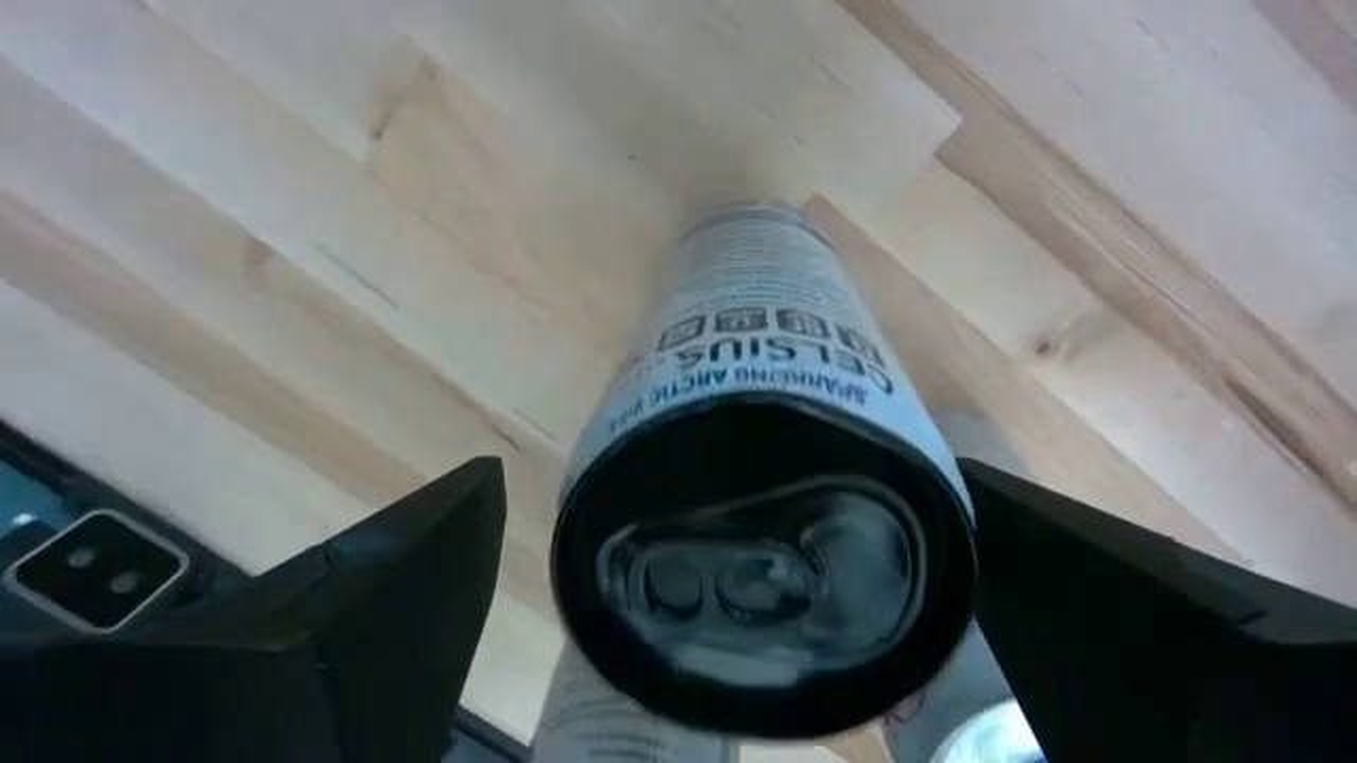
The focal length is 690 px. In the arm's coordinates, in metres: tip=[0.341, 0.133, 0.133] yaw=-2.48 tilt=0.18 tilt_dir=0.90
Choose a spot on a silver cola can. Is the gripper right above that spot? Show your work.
Silver cola can: pixel (766, 549)
Spot straight below the gripper: (740, 492)
Gap right in the image ~ 0.004 m
Gap up in the image ~ 0.004 m
Image right, in the arm's axes = (cos(yaw), sin(yaw)) = (cos(-2.48), sin(-2.48)) = (-0.789, -0.614)
Image up, in the arm's axes = (-sin(yaw), cos(yaw)) = (0.614, -0.789)
Move = gap right * image right + gap up * image up = 0.004 * (-0.789, -0.614) + 0.004 * (0.614, -0.789) = (-0.001, -0.006) m
Goal = tip + move = (0.341, 0.133) + (-0.001, -0.006) = (0.340, 0.127) m
Distance to move = sqrt((-0.001)**2 + (-0.006)**2) = 0.006 m
Lined up (within 0.02 m)? 0.006 < 0.02, so yes
